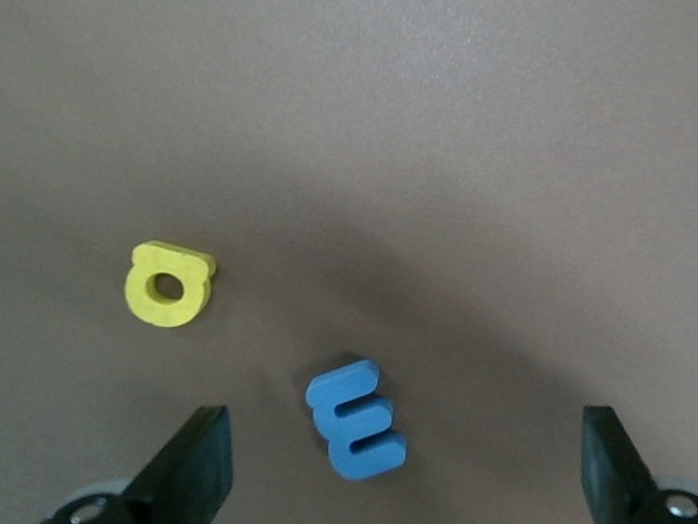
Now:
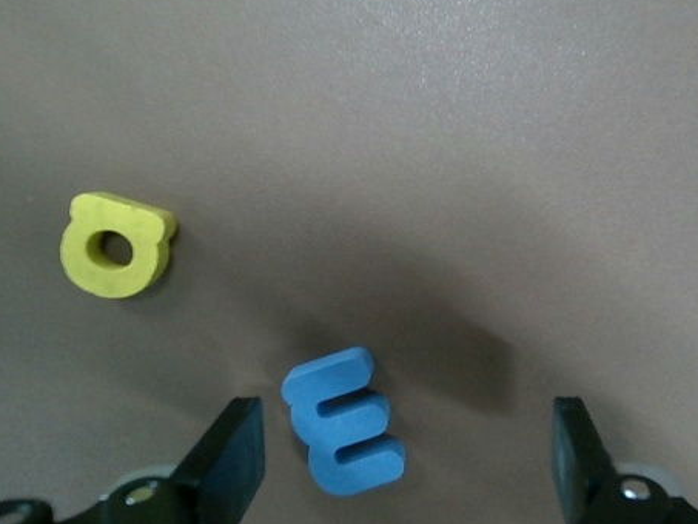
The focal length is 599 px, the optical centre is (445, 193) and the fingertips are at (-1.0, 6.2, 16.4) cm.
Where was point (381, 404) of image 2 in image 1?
[386, 405]
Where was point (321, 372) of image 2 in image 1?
[336, 381]
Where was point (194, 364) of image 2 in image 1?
[235, 379]
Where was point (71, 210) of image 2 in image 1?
[133, 257]
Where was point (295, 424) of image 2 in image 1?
[317, 424]
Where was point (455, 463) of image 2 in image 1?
[447, 450]
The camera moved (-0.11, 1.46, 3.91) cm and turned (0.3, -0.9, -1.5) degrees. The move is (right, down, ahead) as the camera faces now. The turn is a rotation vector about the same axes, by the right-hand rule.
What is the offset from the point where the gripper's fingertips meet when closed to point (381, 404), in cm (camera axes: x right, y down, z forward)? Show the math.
Same point in image 1: (386, 405)
Lens distortion: small
Without the rotation = (386, 405) rotated by (-0.3, 0.9, 1.5) degrees = (390, 407)
Disparity in x = 390 - 381 = 9 px, too small to triangulate
Estimated depth: about 16.3 cm
Right of the camera = (x - centre x) * depth / focal length = (381 - 445) * 16.3 / 599 = -1.7 cm
Down from the camera = (y - centre y) * depth / focal length = (404 - 193) * 16.3 / 599 = 5.7 cm
Offset = (right, down, depth) - fingertips = (-1.7, 5.7, 16.3) - (-1.0, 6.2, 16.4) = (-0.7, -0.5, -0.1) cm
Between the fingers? yes
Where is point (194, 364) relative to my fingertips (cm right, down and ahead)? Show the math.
Same point in image 1: (235, 379)
Lens distortion: small
Without the rotation = (235, 379) rotated by (-0.3, 0.9, 1.5) degrees = (240, 376)
Disparity in x = 240 - 194 = 46 px
Pixels from centre = 240 - 445 = -205 px
Depth = (focal length * move right - pixels from centre * move ahead) / disparity = (599 * (-0.11) - (-205) * 3.91) / 46 = (-65.89 - (-801.55)) / 46 = 735.66 / 46 = 16.0 cm
Right of the camera = (x - centre x) * depth / focal length = (194 - 445) * 16.0 / 599 = -6.7 cm
Down from the camera = (y - centre y) * depth / focal length = (364 - 193) * 16.0 / 599 = 4.6 cm
Offset = (right, down, depth) - fingertips = (-6.7, 4.6, 16.0) - (-1.0, 6.2, 16.4) = (-5.7, -1.6, -0.4) cm
Between the fingers? no
